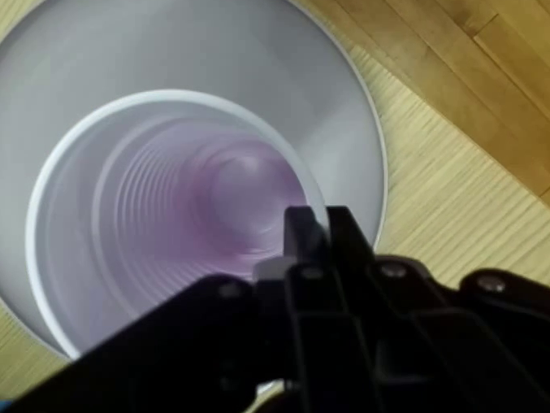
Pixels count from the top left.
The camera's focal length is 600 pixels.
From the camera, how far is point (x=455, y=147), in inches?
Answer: 14.6 in
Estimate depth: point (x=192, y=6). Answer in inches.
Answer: 13.9 in
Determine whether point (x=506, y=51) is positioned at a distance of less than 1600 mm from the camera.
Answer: Yes
